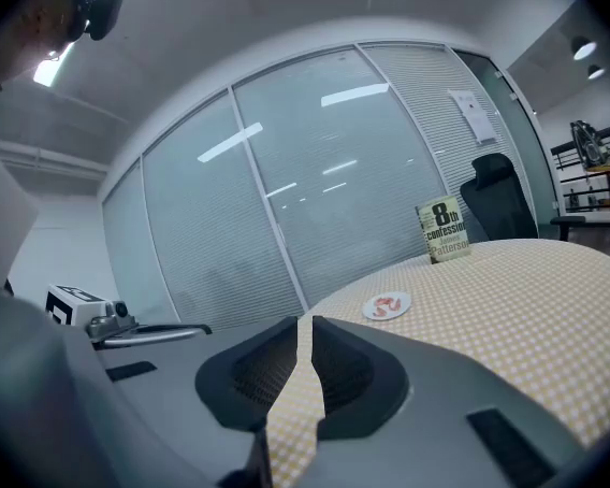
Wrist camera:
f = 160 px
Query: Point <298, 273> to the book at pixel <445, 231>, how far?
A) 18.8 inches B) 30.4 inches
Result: B)
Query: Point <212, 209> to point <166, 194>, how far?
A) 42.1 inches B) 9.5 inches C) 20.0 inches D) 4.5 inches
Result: C)
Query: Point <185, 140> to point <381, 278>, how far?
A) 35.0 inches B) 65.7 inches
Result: B)
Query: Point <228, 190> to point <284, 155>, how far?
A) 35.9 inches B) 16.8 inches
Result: B)
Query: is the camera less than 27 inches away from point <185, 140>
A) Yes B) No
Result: B)
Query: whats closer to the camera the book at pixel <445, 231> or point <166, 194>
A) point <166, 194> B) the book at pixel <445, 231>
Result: B)
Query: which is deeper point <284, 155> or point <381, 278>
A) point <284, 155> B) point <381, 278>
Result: A)
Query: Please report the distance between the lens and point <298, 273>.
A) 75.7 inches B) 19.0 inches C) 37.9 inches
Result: C)
